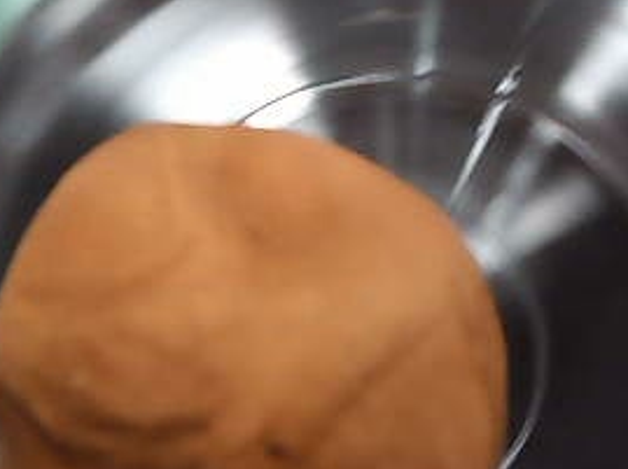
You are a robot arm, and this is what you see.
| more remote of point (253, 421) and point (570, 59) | Point (570, 59). |
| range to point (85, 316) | 81 millimetres. |
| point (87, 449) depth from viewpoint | 78 millimetres. |
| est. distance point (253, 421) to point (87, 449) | 13 millimetres. |
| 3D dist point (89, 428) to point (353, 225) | 27 millimetres. |
